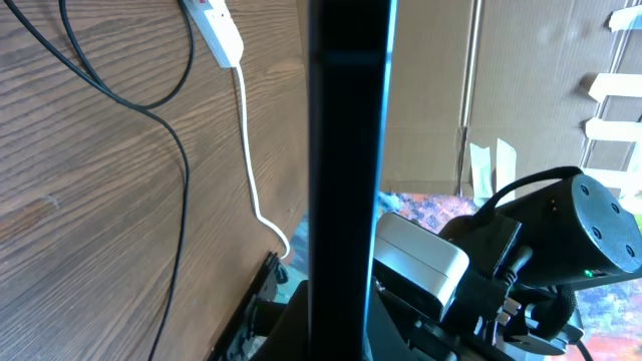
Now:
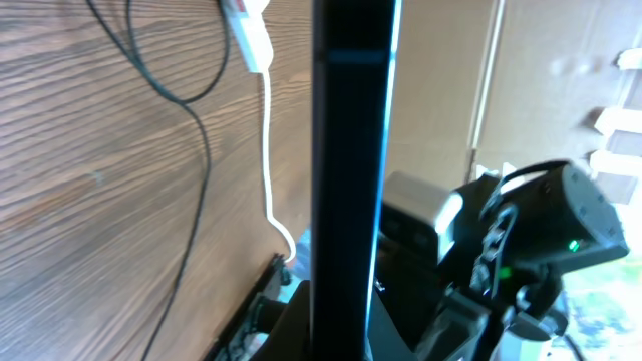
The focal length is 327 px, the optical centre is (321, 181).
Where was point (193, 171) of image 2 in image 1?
[166, 180]
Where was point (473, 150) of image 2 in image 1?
[465, 128]
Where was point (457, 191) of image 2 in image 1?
moved
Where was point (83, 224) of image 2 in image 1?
[42, 252]
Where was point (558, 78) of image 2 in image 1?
[546, 46]
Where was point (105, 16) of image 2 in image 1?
[38, 20]
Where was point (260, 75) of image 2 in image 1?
[233, 70]
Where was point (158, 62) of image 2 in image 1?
[112, 67]
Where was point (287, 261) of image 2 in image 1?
[282, 258]
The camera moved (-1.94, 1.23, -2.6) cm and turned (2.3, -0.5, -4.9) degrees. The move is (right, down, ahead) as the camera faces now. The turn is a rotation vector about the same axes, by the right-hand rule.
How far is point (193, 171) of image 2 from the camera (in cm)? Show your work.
Same point in image 1: (166, 180)
Lens distortion: small
With the camera's turn undone = (166, 180) rotated by (-2.3, 0.5, 4.9) degrees = (170, 180)
Shift in x = 170 − 193 = -23 px
Pixels from centre = 170 − 321 = -151 px
Depth = (focal length × move right − pixels from centre × move ahead) / shift = (327 × (-1.94) − (-151) × (-2.6)) / (-23) = (-634.38 − 392.6) / (-23) = -1026.98 / (-23) = 44.7 cm
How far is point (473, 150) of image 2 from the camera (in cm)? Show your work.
Same point in image 1: (465, 128)
Lens distortion: small
With the camera's turn undone = (465, 128) rotated by (-2.3, 0.5, 4.9) degrees = (471, 154)
Shift in y = 154 − 150 = 4 px, too small to triangulate
Estimated depth ≈ 92.1 cm
